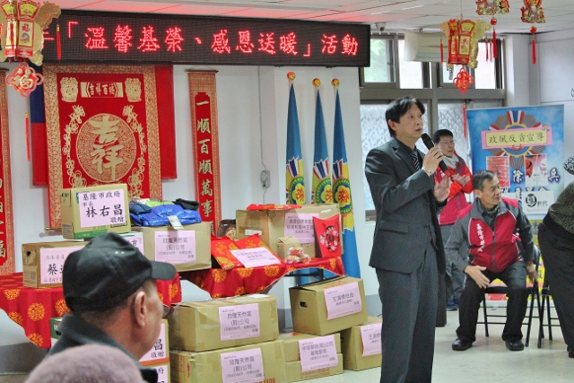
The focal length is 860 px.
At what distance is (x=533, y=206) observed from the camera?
765cm

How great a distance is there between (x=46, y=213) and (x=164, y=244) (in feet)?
5.09

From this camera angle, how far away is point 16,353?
5633mm

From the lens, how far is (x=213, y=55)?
232 inches

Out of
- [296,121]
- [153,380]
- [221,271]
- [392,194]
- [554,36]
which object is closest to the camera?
[153,380]

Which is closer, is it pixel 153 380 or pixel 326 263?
pixel 153 380

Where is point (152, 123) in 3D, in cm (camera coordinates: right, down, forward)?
(-97, -49, 622)

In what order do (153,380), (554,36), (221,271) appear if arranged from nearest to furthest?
1. (153,380)
2. (221,271)
3. (554,36)

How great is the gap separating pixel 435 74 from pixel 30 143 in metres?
3.83

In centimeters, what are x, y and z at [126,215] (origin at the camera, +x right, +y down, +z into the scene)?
(-84, 13, 453)

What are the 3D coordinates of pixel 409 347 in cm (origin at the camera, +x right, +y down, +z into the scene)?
(54, 68, 377)

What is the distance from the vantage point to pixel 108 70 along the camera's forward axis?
602 cm

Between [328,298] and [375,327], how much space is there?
38cm

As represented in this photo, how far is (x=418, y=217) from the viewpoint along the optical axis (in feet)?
12.5

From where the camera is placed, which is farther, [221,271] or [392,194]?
[221,271]

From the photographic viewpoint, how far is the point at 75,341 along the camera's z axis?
1.69 m

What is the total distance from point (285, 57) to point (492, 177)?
1718mm

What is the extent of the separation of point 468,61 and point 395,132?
2164 millimetres

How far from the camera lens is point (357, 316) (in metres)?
5.14

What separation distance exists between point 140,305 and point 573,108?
7.22 m

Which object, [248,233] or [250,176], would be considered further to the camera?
[250,176]

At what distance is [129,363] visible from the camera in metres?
1.19

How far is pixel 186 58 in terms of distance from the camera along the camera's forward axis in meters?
5.82
